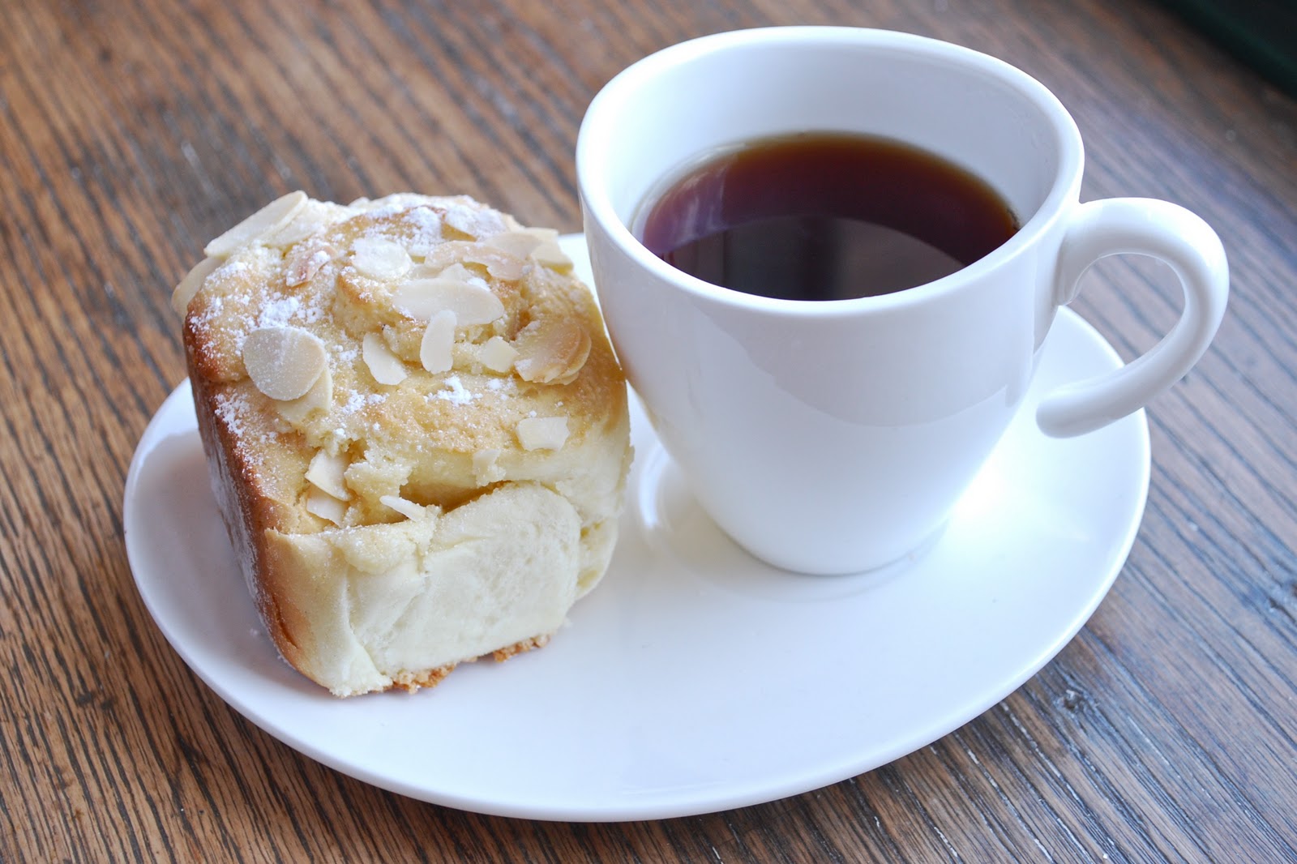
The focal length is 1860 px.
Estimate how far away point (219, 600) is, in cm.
30.9
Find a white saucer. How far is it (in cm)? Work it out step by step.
Position in the image: (685, 635)
Edges: (211, 682), (1106, 588)
Size in the image = √((1106 - 211)² + (682 - 588)²) = 900 px
Physical size ≈ 14.6 cm
Depth = focal length · physical size / size in the image = 1860 · 14.6 / 900 = 30.2 cm
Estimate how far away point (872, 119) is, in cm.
32.4
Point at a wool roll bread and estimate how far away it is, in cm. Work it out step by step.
Position in the image: (406, 429)
Edges: (332, 204), (477, 656)
Size in the image = √((477 - 332)² + (656 - 204)²) = 475 px
Physical size ≈ 7.6 cm
Depth = focal length · physical size / size in the image = 1860 · 7.6 / 475 = 29.8 cm
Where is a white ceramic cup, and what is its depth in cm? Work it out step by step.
Position in the image: (866, 365)
Edges: (587, 240), (1204, 349)
Size in the image = √((1204 - 587)² + (349 - 240)²) = 627 px
Physical size ≈ 10.0 cm
Depth = focal length · physical size / size in the image = 1860 · 10.0 / 627 = 29.7 cm
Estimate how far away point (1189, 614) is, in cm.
32.3
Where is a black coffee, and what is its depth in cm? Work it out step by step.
Position in the image: (825, 217)
Edges: (641, 224), (1012, 214)
Size in the image = √((1012 - 641)² + (224 - 214)²) = 371 px
Physical size ≈ 6.3 cm
Depth = focal length · physical size / size in the image = 1860 · 6.3 / 371 = 31.6 cm
